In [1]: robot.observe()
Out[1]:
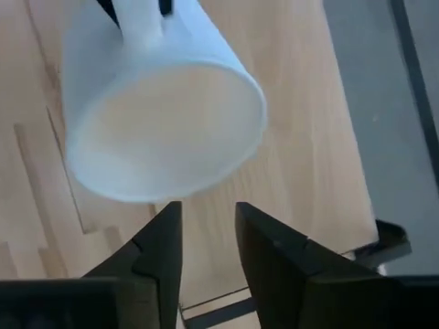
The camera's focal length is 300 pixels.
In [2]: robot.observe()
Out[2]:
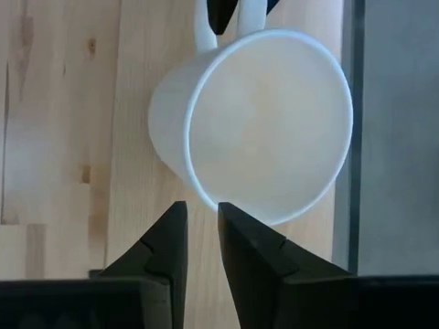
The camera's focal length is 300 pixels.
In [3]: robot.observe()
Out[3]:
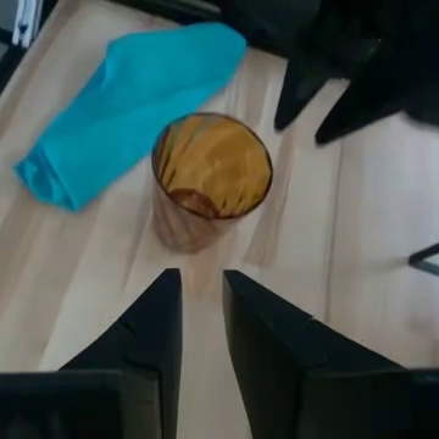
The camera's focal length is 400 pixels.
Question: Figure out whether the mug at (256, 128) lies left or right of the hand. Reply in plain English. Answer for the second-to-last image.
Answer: It's right for the mug at (256, 128).

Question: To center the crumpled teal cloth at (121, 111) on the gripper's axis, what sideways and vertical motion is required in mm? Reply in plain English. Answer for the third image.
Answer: The offset is 66mm left and 19mm up.

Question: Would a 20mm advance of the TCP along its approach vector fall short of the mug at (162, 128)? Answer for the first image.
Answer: yes

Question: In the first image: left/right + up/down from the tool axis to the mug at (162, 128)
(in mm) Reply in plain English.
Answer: It needs 24mm left and 21mm up.

